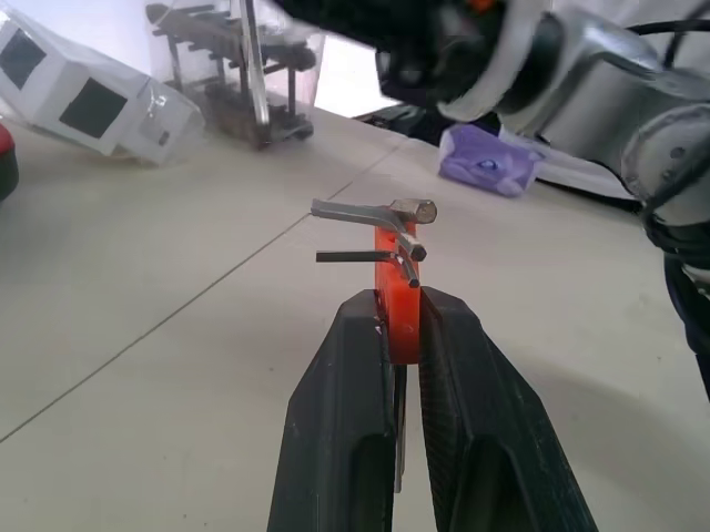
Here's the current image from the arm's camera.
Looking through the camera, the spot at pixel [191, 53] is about 528 millimeters away.
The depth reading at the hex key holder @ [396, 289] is 84 millimeters.
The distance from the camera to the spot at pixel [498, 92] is 196 millimeters.
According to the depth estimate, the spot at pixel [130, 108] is 411 millimeters from the camera.
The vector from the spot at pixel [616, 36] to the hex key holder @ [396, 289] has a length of 201 millimeters.
